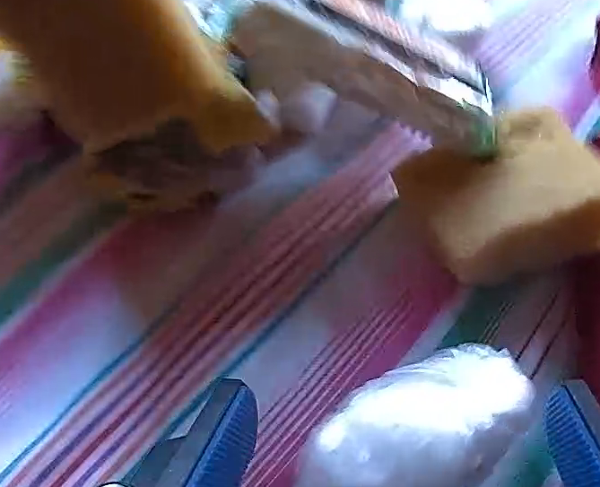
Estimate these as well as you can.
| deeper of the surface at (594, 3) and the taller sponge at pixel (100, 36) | the surface at (594, 3) |
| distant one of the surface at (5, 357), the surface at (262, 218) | the surface at (262, 218) |
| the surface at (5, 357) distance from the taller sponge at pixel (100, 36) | 11.2 cm |
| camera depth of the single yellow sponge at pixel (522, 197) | 16.9 cm |
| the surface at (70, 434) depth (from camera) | 16.1 cm |
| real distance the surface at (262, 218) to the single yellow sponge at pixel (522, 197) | 9.5 cm |
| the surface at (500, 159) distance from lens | 18.2 cm |
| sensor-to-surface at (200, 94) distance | 17.5 cm |
